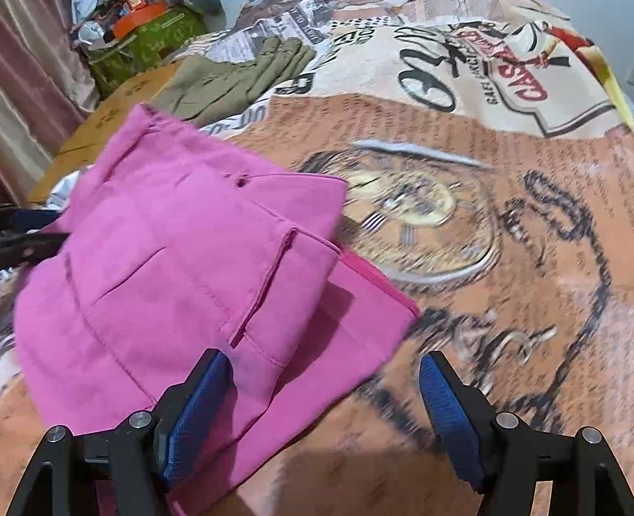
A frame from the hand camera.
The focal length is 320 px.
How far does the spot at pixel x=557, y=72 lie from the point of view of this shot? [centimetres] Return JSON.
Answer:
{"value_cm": 22.4}
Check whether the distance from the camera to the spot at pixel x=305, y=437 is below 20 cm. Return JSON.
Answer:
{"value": true}
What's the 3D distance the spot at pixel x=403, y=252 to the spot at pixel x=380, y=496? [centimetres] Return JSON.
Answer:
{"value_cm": 11.1}
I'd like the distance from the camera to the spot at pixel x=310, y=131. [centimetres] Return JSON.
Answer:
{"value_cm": 26.7}
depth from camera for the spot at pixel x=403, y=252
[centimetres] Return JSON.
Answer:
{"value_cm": 15.3}
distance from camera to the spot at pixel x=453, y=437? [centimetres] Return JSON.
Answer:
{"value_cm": 7.1}
